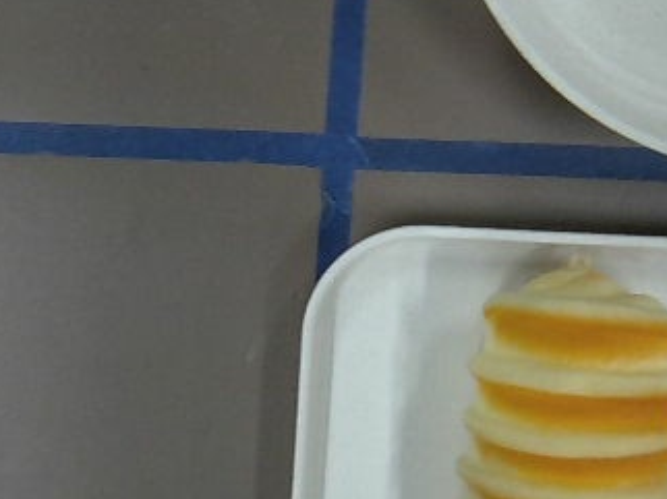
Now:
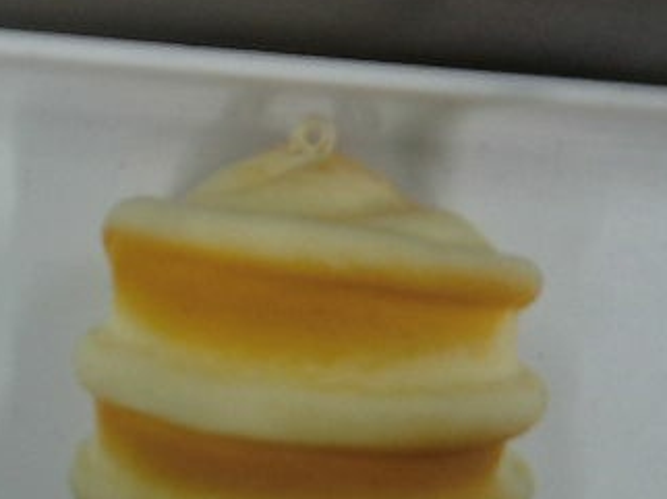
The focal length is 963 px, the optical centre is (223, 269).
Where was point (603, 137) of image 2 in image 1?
out of view
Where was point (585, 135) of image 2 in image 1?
out of view
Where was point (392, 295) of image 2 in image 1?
[666, 341]
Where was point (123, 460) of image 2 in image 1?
[544, 420]
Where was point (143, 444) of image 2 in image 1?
[557, 411]
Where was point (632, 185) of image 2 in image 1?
out of view
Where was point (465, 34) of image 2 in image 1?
out of view
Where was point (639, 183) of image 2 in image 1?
out of view
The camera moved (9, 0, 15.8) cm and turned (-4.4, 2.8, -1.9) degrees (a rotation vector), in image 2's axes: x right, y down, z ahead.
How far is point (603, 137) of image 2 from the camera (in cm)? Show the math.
In image 1: out of view, so can't triangulate
Depth ≈ 14.4 cm
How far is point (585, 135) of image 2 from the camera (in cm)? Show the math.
In image 1: out of view, so can't triangulate
Depth ≈ 14.4 cm
